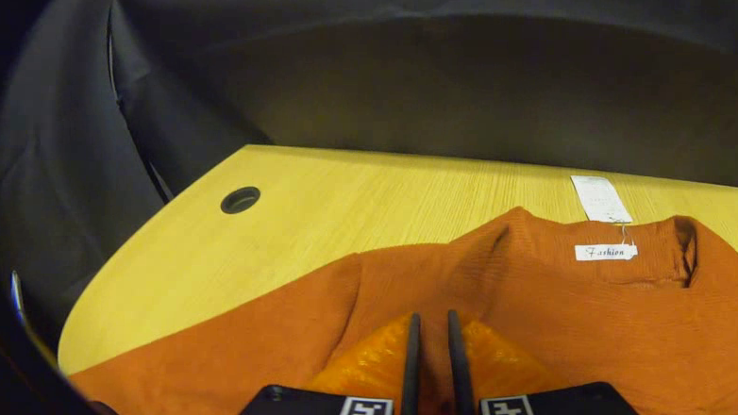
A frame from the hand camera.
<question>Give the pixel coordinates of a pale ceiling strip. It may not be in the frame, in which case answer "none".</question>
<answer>none</answer>
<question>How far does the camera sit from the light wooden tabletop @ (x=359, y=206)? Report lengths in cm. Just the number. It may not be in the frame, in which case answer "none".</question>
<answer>31.5</answer>
